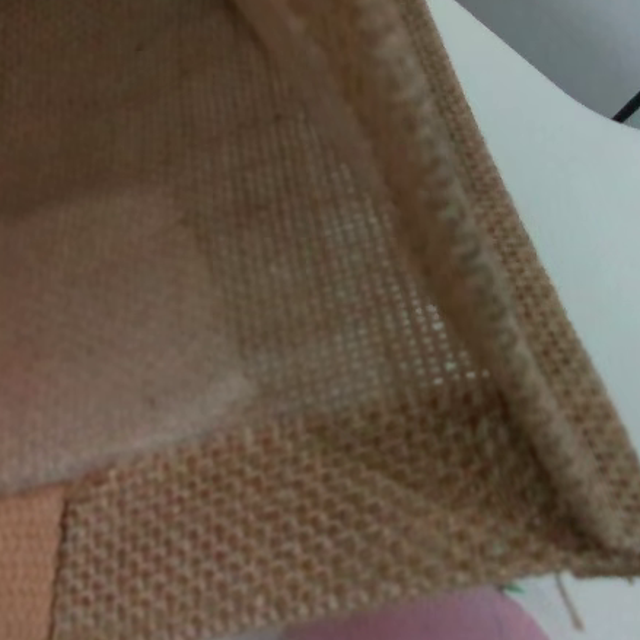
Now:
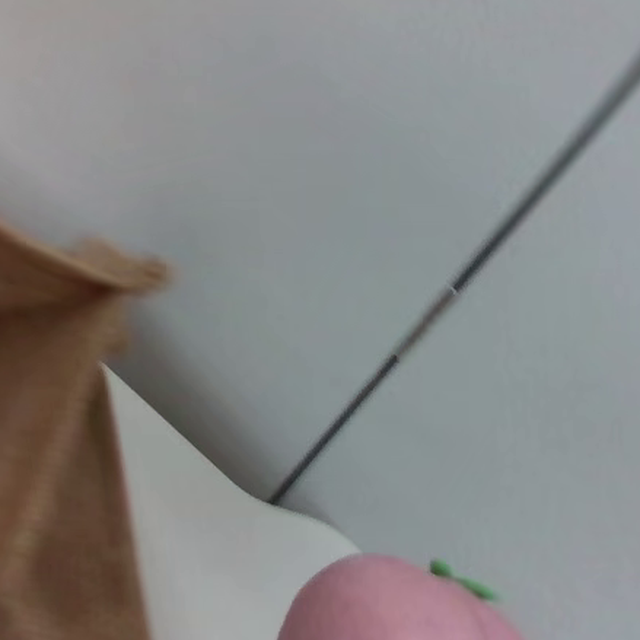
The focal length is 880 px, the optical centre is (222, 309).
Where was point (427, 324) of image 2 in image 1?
out of view
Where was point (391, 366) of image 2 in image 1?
out of view
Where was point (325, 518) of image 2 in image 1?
out of view
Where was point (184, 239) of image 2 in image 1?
out of view
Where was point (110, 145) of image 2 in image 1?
out of view
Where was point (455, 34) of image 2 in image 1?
out of view
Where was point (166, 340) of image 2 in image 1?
out of view
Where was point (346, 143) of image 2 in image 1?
out of view
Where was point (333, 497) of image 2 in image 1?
out of view
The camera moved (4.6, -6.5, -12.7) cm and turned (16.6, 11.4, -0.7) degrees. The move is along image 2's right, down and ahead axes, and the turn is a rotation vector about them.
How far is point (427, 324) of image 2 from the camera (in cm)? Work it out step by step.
In image 1: out of view, so can't triangulate
Depth ≈ 36.4 cm
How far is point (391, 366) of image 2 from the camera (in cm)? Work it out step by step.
In image 1: out of view, so can't triangulate
Depth ≈ 38.6 cm
